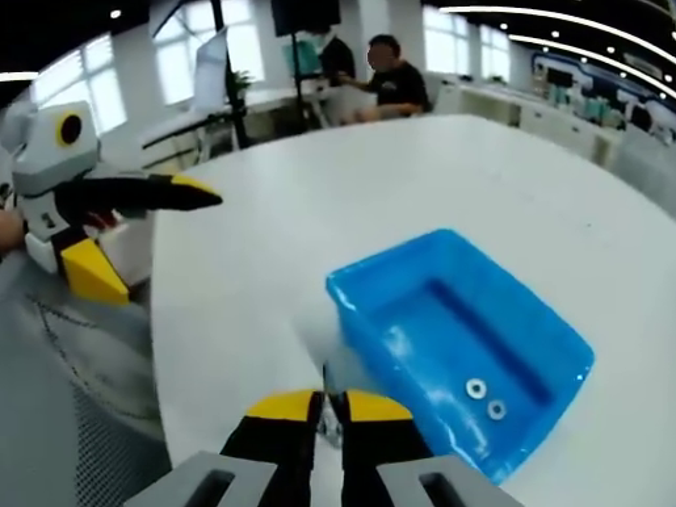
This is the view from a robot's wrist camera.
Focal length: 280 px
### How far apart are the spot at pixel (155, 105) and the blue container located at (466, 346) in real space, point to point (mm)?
4120 mm.

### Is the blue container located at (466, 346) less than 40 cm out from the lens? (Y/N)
Y.

